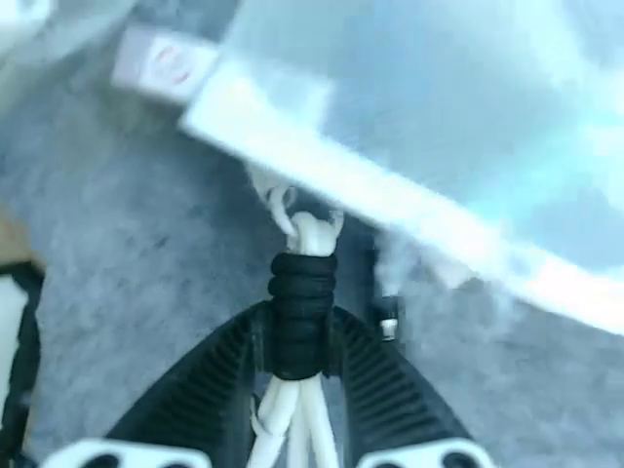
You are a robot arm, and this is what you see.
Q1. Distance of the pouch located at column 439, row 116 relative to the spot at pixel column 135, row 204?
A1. roughly 9.7 centimetres

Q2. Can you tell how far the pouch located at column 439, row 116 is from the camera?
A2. Roughly 12.9 centimetres from the viewpoint.

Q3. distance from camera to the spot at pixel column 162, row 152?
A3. Around 13.6 centimetres.

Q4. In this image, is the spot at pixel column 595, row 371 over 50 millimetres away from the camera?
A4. Yes

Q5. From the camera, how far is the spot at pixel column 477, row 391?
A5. It's about 13.6 centimetres away.

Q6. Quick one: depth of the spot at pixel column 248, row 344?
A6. About 10.8 centimetres from the camera.

